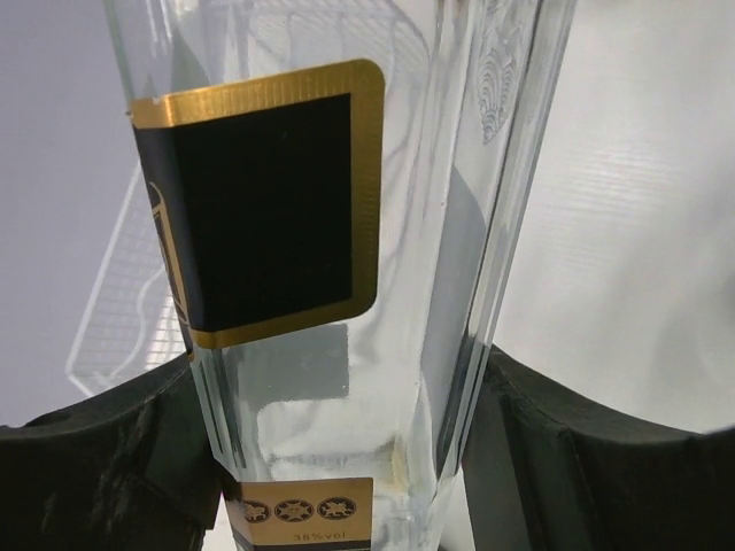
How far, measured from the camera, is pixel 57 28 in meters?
0.430

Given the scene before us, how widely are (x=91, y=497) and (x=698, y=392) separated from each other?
0.357 meters

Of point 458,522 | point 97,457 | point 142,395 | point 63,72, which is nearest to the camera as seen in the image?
point 97,457

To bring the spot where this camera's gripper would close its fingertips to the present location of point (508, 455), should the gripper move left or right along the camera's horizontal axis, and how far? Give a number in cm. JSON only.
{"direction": "right", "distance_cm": 3.3}

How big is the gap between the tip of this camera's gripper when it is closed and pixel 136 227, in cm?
45.6

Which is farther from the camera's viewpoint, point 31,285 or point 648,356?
point 31,285

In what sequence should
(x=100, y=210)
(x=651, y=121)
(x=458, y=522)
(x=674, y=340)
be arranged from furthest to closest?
1. (x=100, y=210)
2. (x=458, y=522)
3. (x=651, y=121)
4. (x=674, y=340)

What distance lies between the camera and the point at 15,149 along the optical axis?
42.7cm

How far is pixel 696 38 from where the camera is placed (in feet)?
1.089

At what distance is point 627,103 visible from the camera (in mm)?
349

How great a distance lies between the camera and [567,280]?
0.353 metres

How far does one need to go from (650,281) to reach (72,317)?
0.576 metres

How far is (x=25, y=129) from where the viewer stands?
0.430 metres

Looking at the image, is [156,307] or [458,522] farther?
[156,307]

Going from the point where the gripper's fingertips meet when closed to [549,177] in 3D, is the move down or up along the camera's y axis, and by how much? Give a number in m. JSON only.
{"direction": "up", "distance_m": 0.105}

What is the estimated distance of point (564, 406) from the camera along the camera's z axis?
0.267 feet

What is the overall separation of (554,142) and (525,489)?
1.168 feet

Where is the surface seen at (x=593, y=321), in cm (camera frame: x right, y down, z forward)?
(16.9, 3.1, 34.0)

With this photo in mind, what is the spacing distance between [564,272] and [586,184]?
0.073m

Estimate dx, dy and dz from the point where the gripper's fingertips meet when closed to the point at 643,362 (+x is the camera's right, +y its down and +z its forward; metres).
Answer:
(0.202, 0.039, 0.170)

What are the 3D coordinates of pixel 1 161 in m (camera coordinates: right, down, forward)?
(-0.349, -0.113, 0.421)

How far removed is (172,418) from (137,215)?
0.494 meters

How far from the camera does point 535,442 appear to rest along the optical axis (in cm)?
7.1

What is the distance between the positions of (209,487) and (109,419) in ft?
0.136

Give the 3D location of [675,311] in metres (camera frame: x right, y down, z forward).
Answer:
(0.216, 0.022, 0.314)

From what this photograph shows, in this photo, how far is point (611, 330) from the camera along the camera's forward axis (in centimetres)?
33.3

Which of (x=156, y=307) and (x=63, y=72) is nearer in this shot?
(x=63, y=72)
